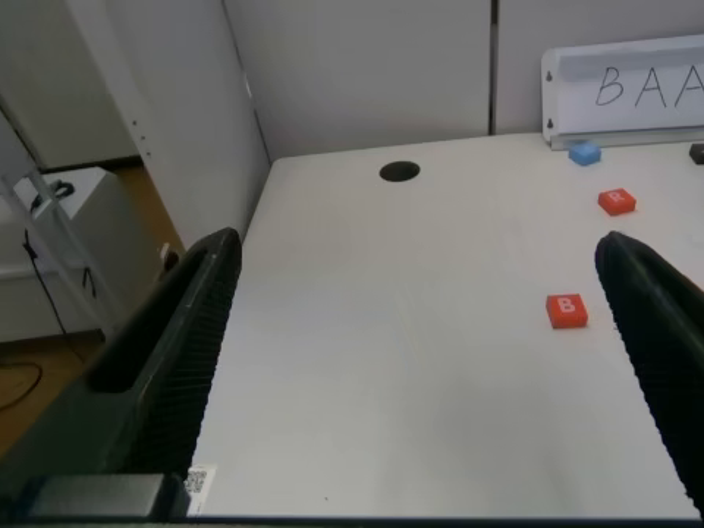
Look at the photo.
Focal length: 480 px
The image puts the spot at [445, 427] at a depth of 0.368 m.
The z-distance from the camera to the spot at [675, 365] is 0.086 m.
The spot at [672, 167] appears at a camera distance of 0.587 m.
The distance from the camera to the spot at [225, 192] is 0.592 m.
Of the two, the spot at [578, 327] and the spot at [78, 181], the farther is the spot at [78, 181].
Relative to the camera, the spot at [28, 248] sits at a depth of 1.292 m.
